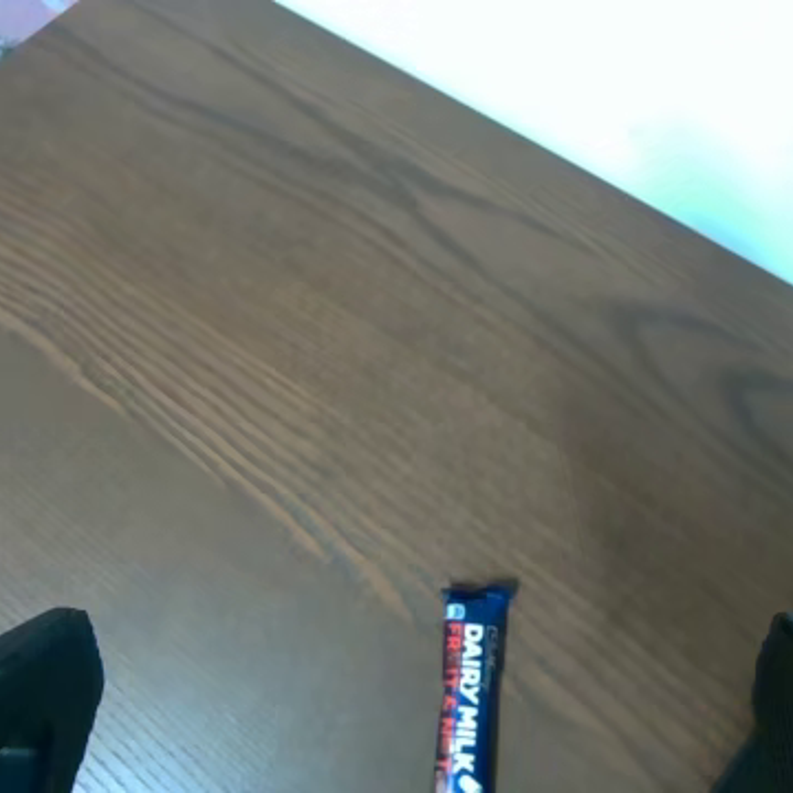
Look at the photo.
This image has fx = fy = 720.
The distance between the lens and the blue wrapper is 397 mm.
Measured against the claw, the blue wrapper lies right.
